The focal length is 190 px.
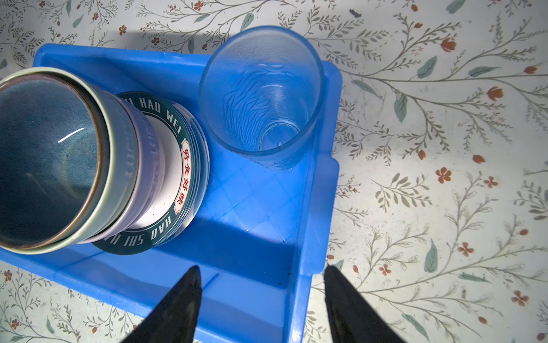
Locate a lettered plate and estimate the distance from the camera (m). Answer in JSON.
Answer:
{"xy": [165, 112], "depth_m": 0.251}

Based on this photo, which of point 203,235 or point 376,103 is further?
point 203,235

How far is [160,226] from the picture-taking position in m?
0.243

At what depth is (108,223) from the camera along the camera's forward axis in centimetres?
18.1

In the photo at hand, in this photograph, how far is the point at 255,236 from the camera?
0.842 feet

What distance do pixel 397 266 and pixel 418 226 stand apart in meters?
0.051

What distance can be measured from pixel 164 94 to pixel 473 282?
43.4 centimetres

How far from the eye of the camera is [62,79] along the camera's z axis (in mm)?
166

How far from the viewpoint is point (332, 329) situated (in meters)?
0.086

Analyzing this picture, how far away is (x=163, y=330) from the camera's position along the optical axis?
61 mm

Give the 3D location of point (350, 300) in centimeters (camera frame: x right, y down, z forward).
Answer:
(3.1, 4.5, 6.9)

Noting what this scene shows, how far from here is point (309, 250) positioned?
156 millimetres

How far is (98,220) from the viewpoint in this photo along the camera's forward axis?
165 mm

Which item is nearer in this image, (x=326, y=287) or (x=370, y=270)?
(x=326, y=287)

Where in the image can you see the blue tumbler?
[261,98]

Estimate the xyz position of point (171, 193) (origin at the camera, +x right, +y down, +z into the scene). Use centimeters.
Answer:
(-12.1, 3.2, 25.1)

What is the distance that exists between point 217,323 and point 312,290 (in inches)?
4.87

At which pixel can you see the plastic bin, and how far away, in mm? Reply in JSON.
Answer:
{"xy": [320, 208], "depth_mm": 157}

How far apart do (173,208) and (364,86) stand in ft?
0.937

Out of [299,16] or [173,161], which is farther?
[299,16]
